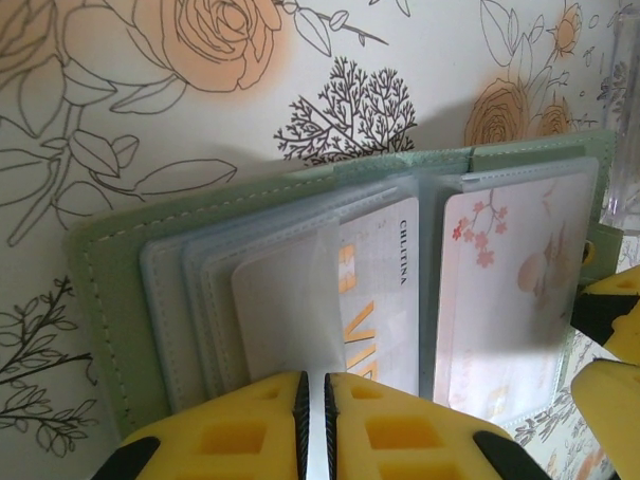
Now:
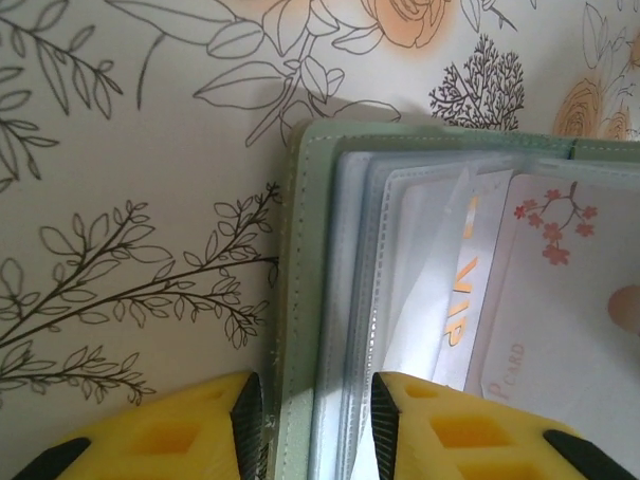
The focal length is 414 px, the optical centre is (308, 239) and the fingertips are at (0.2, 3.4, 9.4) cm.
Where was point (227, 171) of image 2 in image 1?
out of view
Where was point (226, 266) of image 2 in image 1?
[20, 377]
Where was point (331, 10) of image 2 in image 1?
[98, 72]
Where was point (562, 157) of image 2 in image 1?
[461, 170]
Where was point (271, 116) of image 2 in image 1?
[39, 207]
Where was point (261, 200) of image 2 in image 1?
[52, 298]
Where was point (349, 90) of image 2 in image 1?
[151, 155]
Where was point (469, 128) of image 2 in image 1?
[342, 161]
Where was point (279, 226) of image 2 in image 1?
[85, 322]
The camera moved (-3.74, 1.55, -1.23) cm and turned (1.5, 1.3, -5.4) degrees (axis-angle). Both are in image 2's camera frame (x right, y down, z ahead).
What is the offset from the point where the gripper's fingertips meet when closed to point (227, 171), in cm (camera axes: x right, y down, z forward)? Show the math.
In image 1: out of view, so can't triangulate
Depth ≈ 7.5 cm
Right of the camera = (x - centre x) * depth / focal length = (227 - 308) * 7.5 / 414 = -1.5 cm
Down from the camera = (y - centre y) * depth / focal length = (171 - 239) * 7.5 / 414 = -1.2 cm
From the fingertips = (right, down, depth) - fingertips = (-1.5, -1.2, 7.5) - (0.2, 3.4, 9.4) = (-1.7, -4.6, -1.9) cm
Between the fingers? no
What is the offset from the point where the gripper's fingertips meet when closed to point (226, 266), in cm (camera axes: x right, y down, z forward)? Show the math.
In image 1: (20, 377)
Lens distortion: small
With the camera's turn undone = (20, 377) rotated by (-1.5, -1.3, 5.4) degrees = (-9, 363)
Disparity in x = -9 - 226 = -235 px
Pixels from centre = -9 - 308 = -317 px
Depth = (focal length * move right - pixels from centre * move ahead) / disparity = (414 * (-3.74) - (-317) * (-1.23)) / (-235) = (-1548.36 - 389.91) / (-235) = -1938.27 / (-235) = 8.2 cm
Right of the camera = (x - centre x) * depth / focal length = (226 - 308) * 8.2 / 414 = -1.6 cm
Down from the camera = (y - centre y) * depth / focal length = (266 - 239) * 8.2 / 414 = 0.5 cm
From the fingertips = (right, down, depth) - fingertips = (-1.6, 0.5, 8.2) - (0.2, 3.4, 9.4) = (-1.8, -2.9, -1.2) cm
Between the fingers? no
